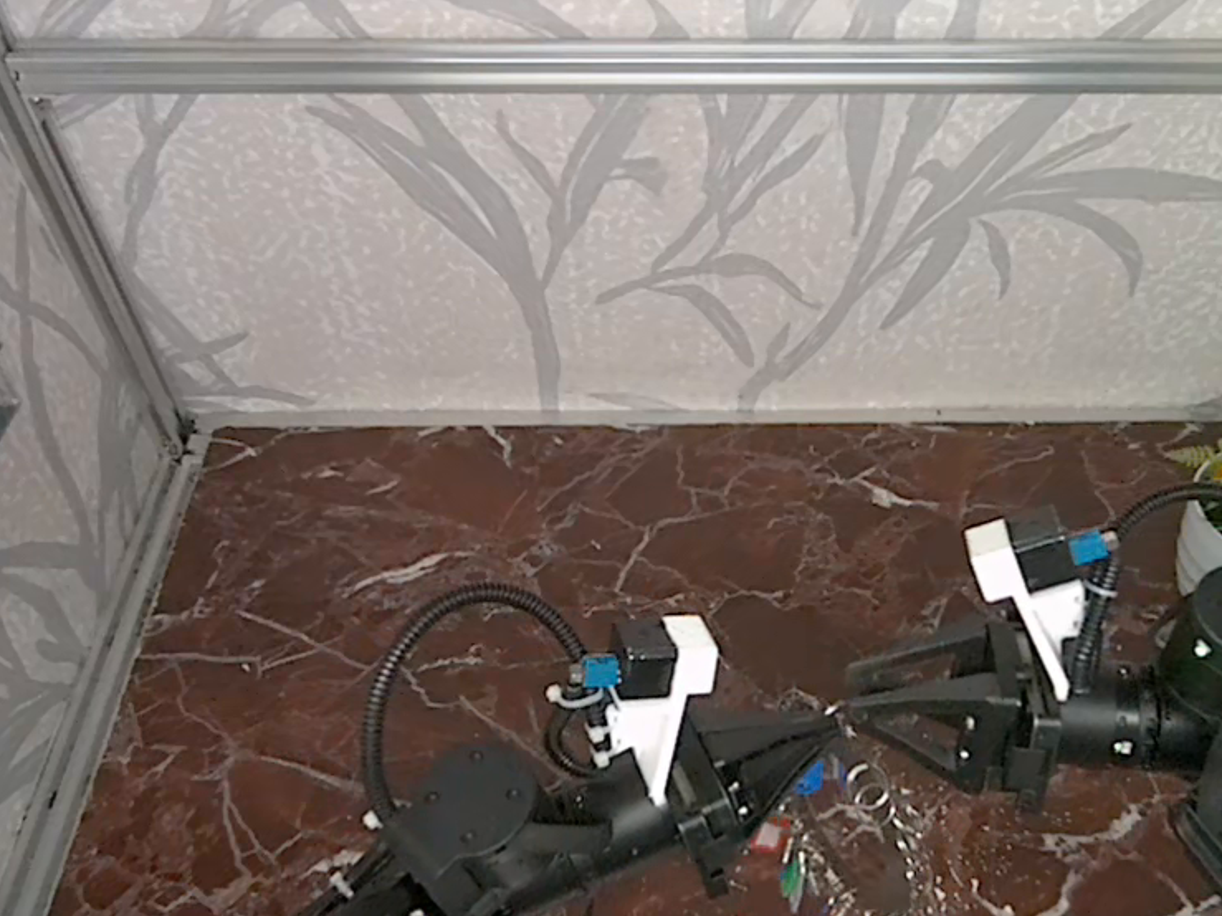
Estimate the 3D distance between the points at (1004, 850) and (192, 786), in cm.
64.9
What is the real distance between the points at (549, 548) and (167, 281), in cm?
43.8
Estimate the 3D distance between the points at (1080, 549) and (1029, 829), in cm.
43.9
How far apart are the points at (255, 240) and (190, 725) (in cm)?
44.0
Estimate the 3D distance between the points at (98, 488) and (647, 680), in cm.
80.1
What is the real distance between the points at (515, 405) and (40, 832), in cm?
58.4
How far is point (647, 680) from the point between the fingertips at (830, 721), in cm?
12.7
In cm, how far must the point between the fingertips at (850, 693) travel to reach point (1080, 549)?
14.5
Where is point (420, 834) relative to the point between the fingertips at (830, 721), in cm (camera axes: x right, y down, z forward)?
-19.6, 3.3, -11.0
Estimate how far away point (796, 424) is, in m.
1.250
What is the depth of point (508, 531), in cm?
116.1
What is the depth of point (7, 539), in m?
1.006
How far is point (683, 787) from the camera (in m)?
0.608
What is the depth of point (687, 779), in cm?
60.6
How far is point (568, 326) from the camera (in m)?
1.207
